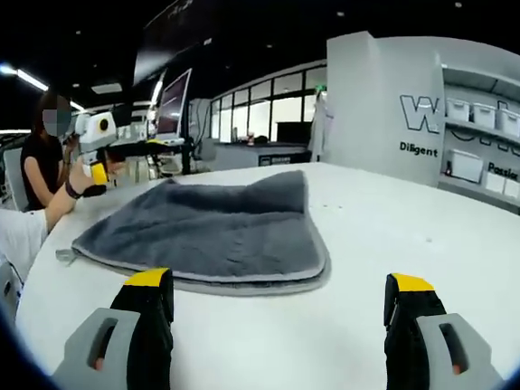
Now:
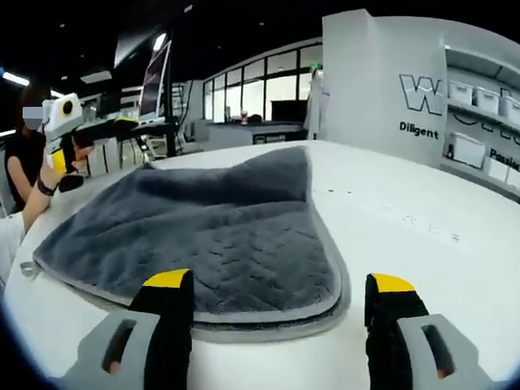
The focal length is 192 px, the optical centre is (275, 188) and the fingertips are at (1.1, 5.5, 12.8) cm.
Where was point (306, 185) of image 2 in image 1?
[303, 201]
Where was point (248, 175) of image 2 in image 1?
[259, 193]
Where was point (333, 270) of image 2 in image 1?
[320, 257]
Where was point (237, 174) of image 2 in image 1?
[251, 191]
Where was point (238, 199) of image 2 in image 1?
[251, 210]
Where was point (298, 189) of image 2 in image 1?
[298, 204]
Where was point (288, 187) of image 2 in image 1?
[290, 202]
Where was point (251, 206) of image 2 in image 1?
[262, 214]
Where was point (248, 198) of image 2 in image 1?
[260, 209]
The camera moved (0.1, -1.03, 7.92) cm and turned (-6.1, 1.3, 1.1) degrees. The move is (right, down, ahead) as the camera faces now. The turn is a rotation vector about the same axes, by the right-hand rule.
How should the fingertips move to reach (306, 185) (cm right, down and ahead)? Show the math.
Match in image 1: (303, 201)
Lens distortion: small
With the camera's turn undone = (303, 201) rotated by (6.1, -1.3, -1.1) degrees = (299, 180)
Parallax in x = 299 - 306 = -7 px, too small to triangulate
Estimated depth ≈ 24.6 cm
Right of the camera = (x - centre x) * depth / focal length = (306 - 275) * 24.6 / 192 = 4.0 cm
Down from the camera = (y - centre y) * depth / focal length = (185 - 188) * 24.6 / 192 = -0.4 cm
From the fingertips = (right, down, depth) - fingertips = (4.0, -0.4, 24.6) - (1.1, 5.5, 12.8) = (2.9, -5.9, 11.8) cm
Between the fingers? no
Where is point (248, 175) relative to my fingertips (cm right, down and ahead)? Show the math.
Match in image 1: (259, 193)
Lens distortion: small
With the camera's turn undone = (259, 193) rotated by (6.1, -1.3, -1.1) degrees = (254, 173)
Parallax in x = 254 - 248 = 6 px, too small to triangulate
Estimated depth ≈ 24.4 cm
Right of the camera = (x - centre x) * depth / focal length = (248 - 275) * 24.4 / 192 = -3.4 cm
Down from the camera = (y - centre y) * depth / focal length = (175 - 188) * 24.4 / 192 = -1.7 cm
From the fingertips = (right, down, depth) - fingertips = (-3.4, -1.7, 24.4) - (1.1, 5.5, 12.8) = (-4.5, -7.2, 11.6) cm
Between the fingers? no
